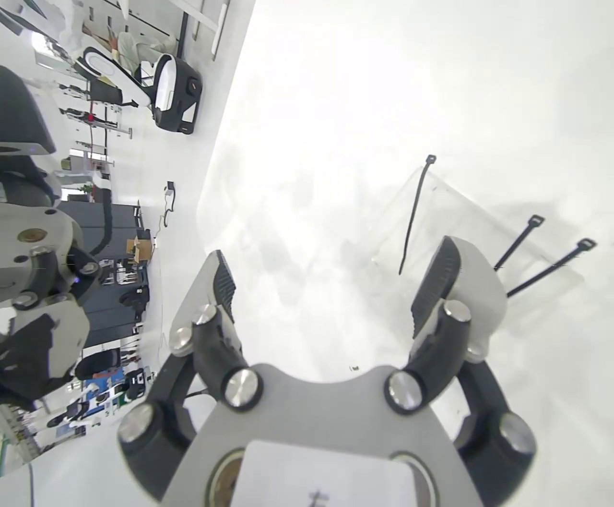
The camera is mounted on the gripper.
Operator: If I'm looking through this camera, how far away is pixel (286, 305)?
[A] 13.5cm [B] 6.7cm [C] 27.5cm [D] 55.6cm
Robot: C
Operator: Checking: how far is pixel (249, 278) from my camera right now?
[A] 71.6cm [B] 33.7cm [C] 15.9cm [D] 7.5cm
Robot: B
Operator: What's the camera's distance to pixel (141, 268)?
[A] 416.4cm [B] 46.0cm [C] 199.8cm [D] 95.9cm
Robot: A
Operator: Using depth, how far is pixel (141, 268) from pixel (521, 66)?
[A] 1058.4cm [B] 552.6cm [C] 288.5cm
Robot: B
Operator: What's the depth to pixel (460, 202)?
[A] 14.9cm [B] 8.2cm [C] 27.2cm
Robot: A
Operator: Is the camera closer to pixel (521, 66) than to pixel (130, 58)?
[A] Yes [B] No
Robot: A
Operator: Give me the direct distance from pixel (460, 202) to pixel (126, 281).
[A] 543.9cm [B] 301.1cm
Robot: A
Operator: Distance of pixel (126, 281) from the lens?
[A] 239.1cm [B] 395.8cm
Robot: B
